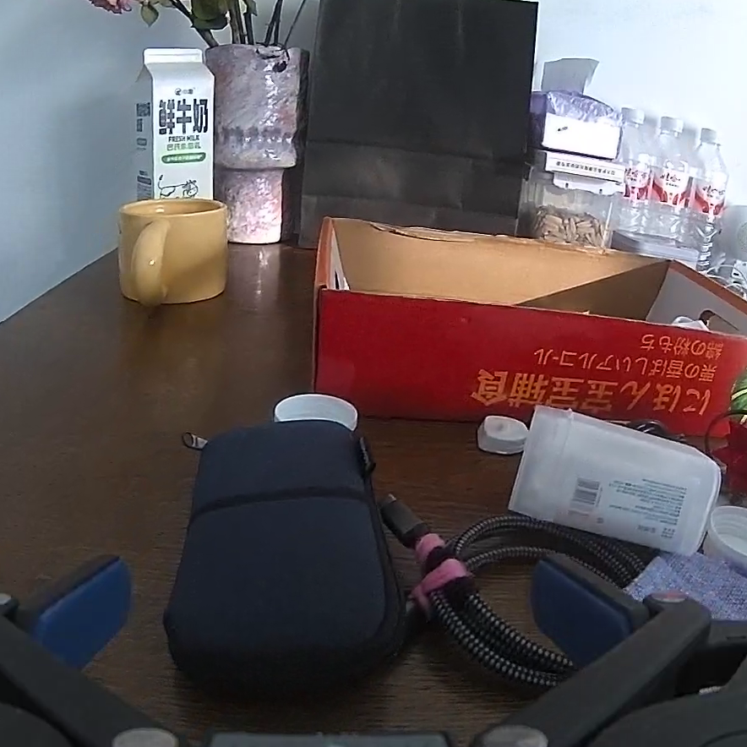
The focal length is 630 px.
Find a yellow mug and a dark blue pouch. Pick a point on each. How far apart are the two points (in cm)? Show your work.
Yellow mug: pixel (171, 252), depth ≈ 48.6 cm
Dark blue pouch: pixel (285, 543), depth ≈ 20.1 cm
Offset in the image plane ≈ 20.3 cm
Depth offset = 48.6 - 20.1 = 28.5 cm
Straight-line distance = √(offset in the image plane² + depth offset²) = √(20.3² + 28.5²) = 35.0 cm
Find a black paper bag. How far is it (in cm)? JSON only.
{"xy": [419, 104], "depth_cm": 65.3}
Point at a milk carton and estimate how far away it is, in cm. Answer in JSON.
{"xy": [175, 125], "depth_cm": 62.0}
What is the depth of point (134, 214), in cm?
48.0
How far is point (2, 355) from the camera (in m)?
0.403
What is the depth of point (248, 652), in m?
0.167
